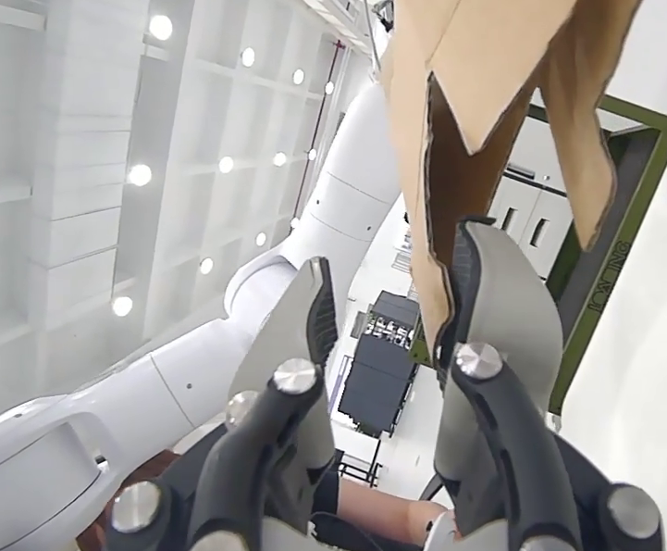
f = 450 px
- Could you tell me how far apart the point at (106, 58) and the point at (579, 377) really are?
- Close to 4.53 m.
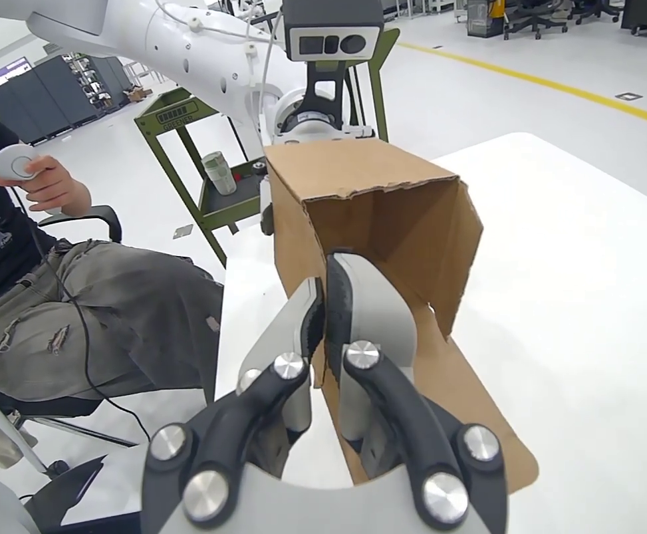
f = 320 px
- Could you tell me how far apart the green cart @ (159, 151) and the point at (492, 86) really are?
- Close to 2.71 m.
